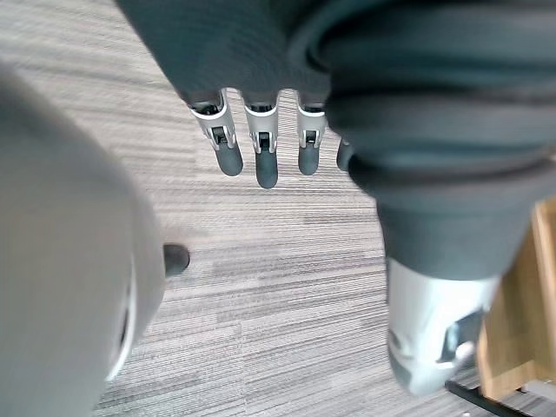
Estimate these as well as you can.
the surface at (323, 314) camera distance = 59.8 cm
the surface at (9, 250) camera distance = 13.0 cm
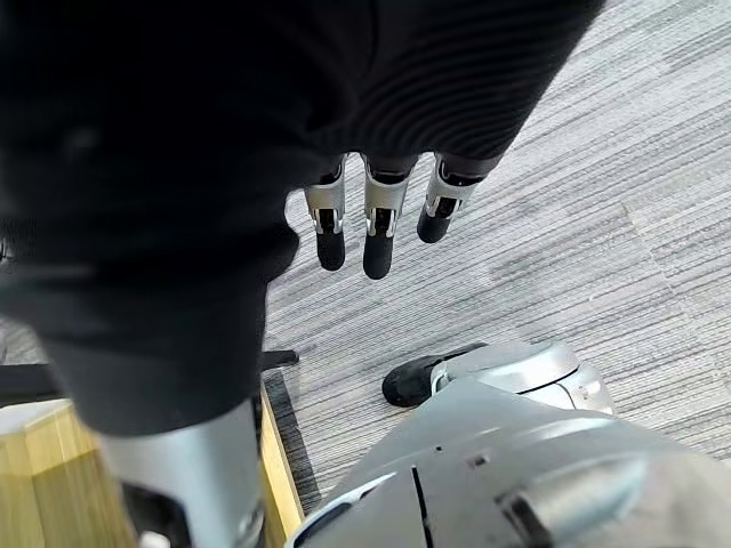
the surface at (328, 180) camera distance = 11.9 cm
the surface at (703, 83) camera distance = 45.1 cm
